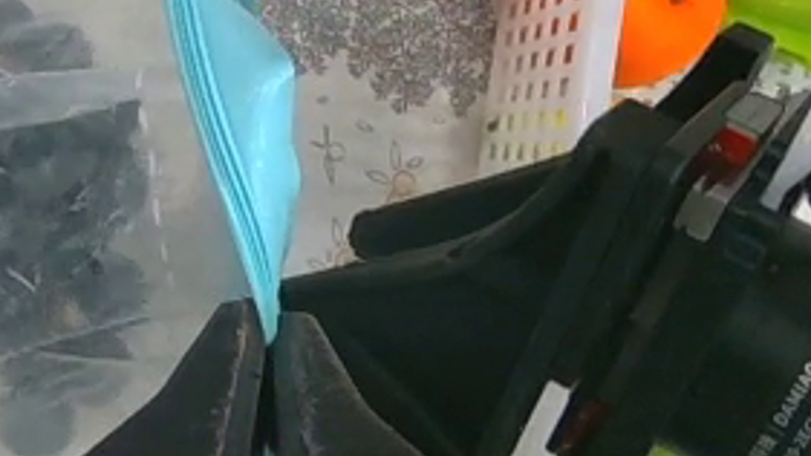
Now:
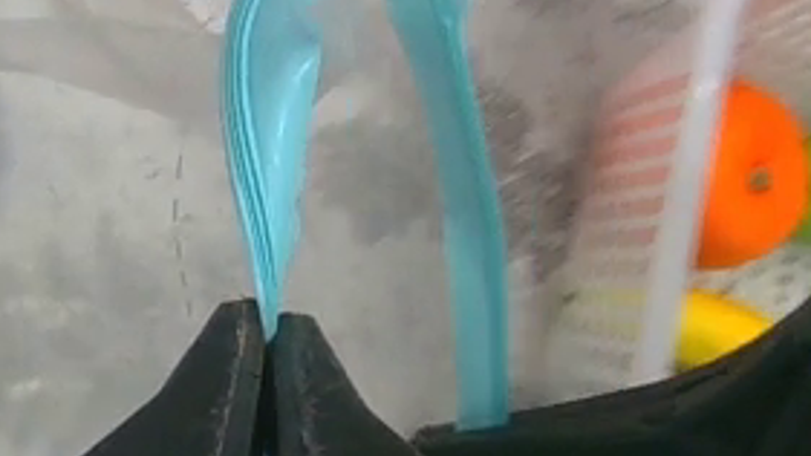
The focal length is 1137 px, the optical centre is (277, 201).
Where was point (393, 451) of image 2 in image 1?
on the gripper
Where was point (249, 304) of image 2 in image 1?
on the gripper
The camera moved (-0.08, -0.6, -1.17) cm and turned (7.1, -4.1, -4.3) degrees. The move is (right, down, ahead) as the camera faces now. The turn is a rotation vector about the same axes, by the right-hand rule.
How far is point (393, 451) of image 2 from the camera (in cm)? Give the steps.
In image 1: it moves with the camera, so can't triangulate
Depth ≈ 9.5 cm
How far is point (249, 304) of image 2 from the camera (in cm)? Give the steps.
In image 1: it moves with the camera, so can't triangulate
Depth ≈ 14.1 cm
